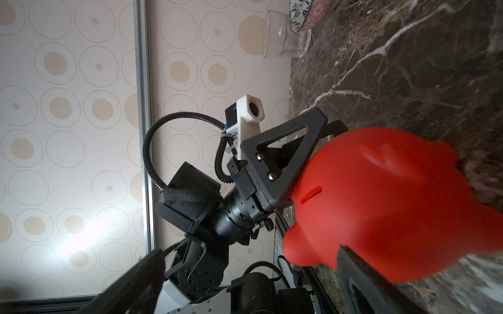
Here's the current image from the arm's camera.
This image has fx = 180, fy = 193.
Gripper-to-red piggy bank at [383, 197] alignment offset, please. Slide 0.070m right and 0.027m up.
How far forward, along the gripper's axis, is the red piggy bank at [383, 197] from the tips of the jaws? Around 0.013m forward.
